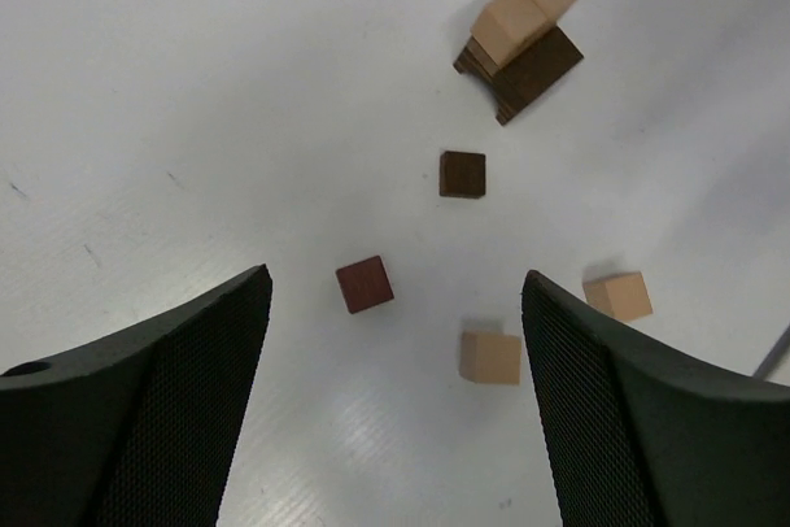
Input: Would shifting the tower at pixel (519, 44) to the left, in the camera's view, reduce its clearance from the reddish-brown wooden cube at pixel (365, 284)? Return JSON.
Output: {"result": "yes"}
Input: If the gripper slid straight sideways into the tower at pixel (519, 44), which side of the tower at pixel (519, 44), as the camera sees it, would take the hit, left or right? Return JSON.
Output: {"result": "left"}
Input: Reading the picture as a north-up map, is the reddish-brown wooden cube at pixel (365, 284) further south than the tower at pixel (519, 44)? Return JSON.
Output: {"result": "yes"}
